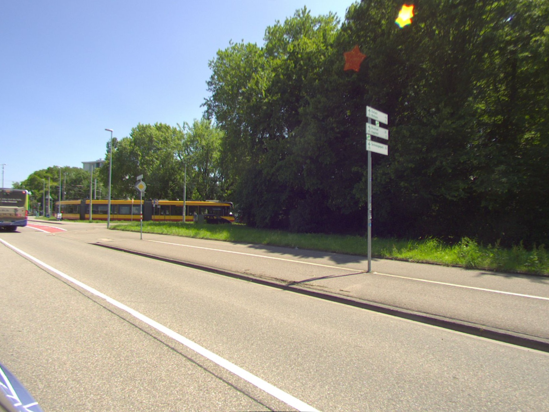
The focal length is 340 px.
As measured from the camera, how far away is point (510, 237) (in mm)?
14893

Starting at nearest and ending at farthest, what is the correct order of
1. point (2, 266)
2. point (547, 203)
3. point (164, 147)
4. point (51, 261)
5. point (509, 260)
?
point (509, 260) → point (2, 266) → point (51, 261) → point (547, 203) → point (164, 147)

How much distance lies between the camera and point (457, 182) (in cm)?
1291

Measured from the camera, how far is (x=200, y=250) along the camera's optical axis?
13.4m

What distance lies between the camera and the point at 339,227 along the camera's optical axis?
27.2 metres

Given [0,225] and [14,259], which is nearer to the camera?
[14,259]

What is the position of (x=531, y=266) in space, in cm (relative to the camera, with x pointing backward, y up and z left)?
(-809, -138, -607)

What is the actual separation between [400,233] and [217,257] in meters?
13.7

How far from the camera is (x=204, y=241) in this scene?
1699cm

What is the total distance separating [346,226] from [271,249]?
14893 mm

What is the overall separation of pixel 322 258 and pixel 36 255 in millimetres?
10171

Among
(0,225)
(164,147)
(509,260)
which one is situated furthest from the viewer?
(164,147)

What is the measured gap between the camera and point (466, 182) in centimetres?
1286

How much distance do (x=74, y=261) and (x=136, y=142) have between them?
59.7m

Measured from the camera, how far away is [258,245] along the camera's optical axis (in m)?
14.4

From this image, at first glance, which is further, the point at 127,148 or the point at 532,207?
the point at 127,148

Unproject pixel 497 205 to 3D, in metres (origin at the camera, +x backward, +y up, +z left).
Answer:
(-13.91, 0.03, -9.05)

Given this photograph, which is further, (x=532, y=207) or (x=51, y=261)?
(x=532, y=207)

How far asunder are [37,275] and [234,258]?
17.4ft

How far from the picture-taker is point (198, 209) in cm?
5185

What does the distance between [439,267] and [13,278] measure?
1013 centimetres

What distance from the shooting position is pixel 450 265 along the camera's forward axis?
8.99 m

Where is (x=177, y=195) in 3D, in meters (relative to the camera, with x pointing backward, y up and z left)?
(-65.01, 1.84, 18.34)
